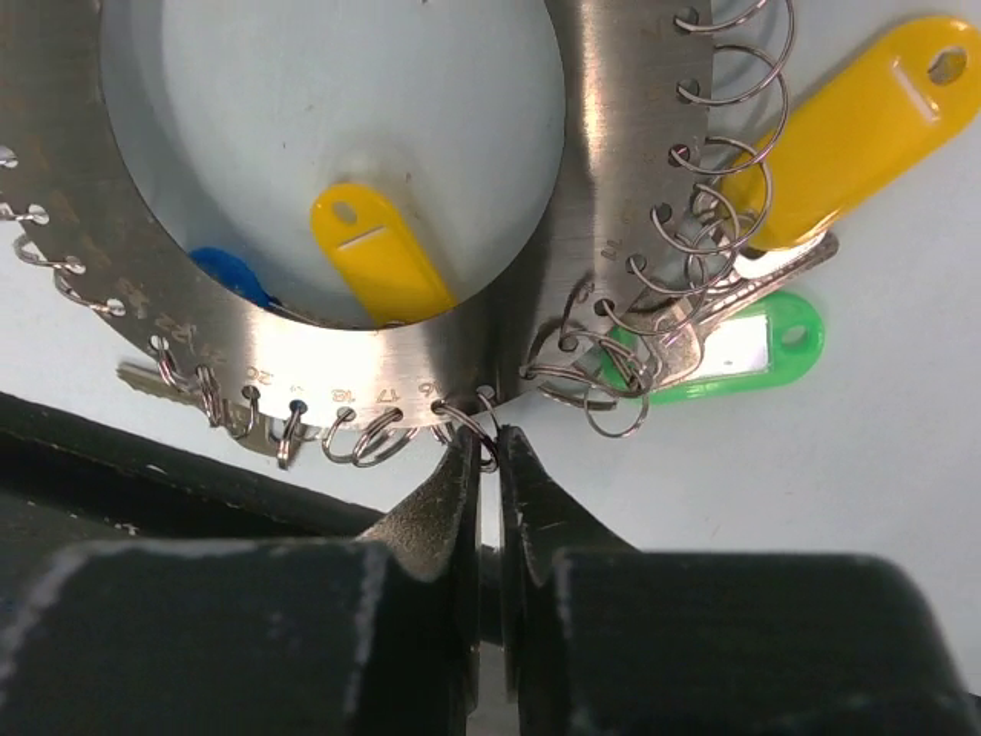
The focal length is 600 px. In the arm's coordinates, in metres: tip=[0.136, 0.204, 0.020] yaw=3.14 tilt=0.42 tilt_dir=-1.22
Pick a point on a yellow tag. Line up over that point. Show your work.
Yellow tag: pixel (908, 95)
Going straight down, the gripper lands at: (499, 415)
Gap right in the image ≈ 0.076 m
Gap up in the image ≈ 0.078 m
Image right, in the arm's axes = (cos(yaw), sin(yaw)) = (cos(3.14), sin(3.14)) = (-1.000, 0.002)
Image up, in the arm's axes = (-sin(yaw), cos(yaw)) = (-0.002, -1.000)
Move = gap right · image right + gap up · image up = 0.076 · (-1.000, 0.002) + 0.078 · (-0.002, -1.000) = (-0.076, -0.078) m
Goal = tip + move = (0.136, 0.204) + (-0.076, -0.078) = (0.060, 0.126) m
Length of the move = √((-0.076)² + (-0.078)²) = 0.109 m
Lined up already (within 0.02 m)? 0.109 ≥ 0.02, so no
